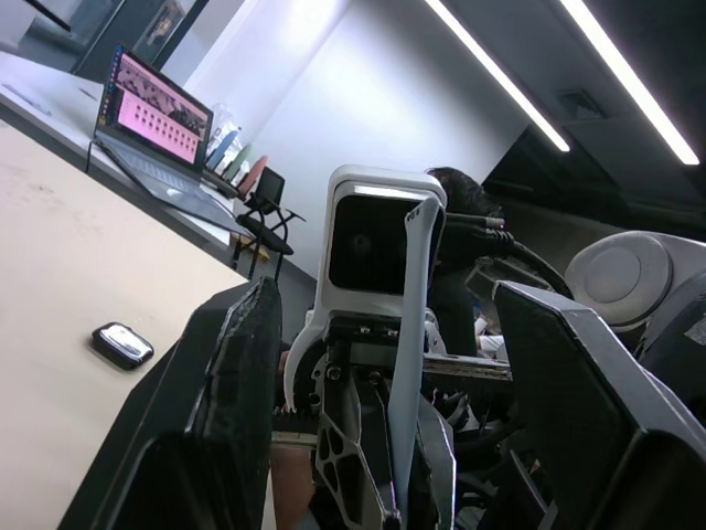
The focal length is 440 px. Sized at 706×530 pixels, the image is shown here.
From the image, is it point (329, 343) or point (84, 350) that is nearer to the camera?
point (329, 343)

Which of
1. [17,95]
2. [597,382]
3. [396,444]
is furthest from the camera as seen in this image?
[17,95]

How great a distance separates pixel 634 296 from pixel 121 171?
2.983 feet

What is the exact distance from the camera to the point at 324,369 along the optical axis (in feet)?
0.544

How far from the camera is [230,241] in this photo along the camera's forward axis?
3.567ft

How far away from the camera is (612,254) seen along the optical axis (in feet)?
0.960

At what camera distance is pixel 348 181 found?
16.2 centimetres

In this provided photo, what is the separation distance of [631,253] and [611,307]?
0.038 metres

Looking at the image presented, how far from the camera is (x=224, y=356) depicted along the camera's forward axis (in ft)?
0.209

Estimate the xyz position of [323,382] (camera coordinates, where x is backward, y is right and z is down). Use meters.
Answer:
(-0.156, -0.009, 0.043)

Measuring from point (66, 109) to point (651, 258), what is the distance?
1160 millimetres

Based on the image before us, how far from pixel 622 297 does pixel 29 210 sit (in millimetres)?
504

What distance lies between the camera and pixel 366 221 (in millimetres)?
161

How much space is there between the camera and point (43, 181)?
0.485 meters

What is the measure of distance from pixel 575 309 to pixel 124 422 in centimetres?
7.4

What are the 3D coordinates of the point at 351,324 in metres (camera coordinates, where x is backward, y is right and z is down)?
(-0.169, 0.001, 0.023)

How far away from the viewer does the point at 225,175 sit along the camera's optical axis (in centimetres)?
166.4

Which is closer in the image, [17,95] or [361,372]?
[361,372]

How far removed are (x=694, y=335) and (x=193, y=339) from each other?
9.70 inches

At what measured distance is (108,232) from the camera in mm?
491

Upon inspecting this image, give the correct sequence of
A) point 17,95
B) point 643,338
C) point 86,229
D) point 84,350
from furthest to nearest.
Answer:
point 17,95, point 86,229, point 84,350, point 643,338

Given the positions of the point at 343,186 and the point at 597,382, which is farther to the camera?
the point at 343,186

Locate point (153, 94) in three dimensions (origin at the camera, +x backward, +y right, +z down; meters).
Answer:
(-1.067, -0.484, -0.421)
